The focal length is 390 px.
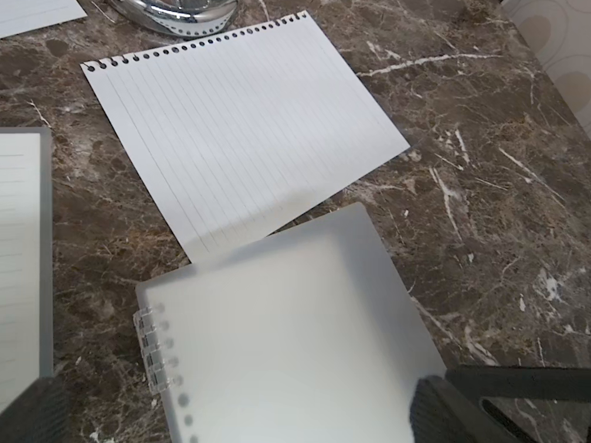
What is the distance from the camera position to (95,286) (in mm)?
224

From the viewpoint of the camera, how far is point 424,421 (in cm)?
10.2

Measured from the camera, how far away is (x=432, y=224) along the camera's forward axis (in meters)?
0.37

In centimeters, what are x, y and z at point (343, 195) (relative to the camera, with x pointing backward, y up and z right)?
(-33.8, 2.2, 3.7)

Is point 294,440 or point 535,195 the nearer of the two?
point 294,440

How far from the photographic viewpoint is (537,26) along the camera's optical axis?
2.195 feet

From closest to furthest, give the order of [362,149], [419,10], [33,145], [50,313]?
[50,313]
[33,145]
[362,149]
[419,10]

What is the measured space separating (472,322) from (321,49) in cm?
26.9

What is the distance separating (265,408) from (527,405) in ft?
0.68

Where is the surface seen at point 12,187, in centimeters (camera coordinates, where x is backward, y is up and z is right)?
(-21.6, 1.9, -17.2)

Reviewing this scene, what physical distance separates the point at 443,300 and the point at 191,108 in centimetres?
24.6

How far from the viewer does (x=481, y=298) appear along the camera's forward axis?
359mm

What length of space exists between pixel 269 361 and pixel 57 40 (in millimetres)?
270

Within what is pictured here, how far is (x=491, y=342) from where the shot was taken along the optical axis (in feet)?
1.13

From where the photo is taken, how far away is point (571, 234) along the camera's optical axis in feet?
1.48

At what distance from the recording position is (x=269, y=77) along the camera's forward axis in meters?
0.35

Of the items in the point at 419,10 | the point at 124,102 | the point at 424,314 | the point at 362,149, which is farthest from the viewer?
the point at 419,10

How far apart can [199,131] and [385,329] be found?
19.4 centimetres

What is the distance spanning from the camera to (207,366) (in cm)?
23.5

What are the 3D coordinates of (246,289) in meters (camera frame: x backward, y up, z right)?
(-0.266, -0.041, -0.035)

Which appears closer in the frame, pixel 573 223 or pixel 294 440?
pixel 294 440

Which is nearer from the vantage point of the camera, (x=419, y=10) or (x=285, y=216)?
(x=285, y=216)

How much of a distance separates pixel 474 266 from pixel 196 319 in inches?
9.78
